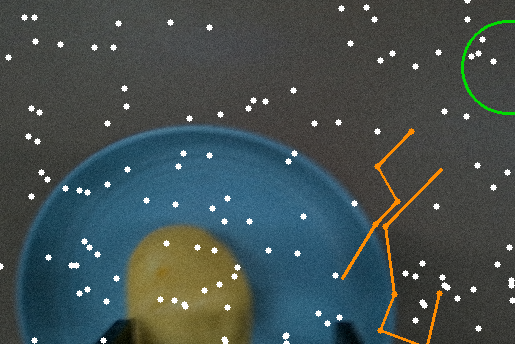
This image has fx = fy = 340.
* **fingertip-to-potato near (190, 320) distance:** 1 in
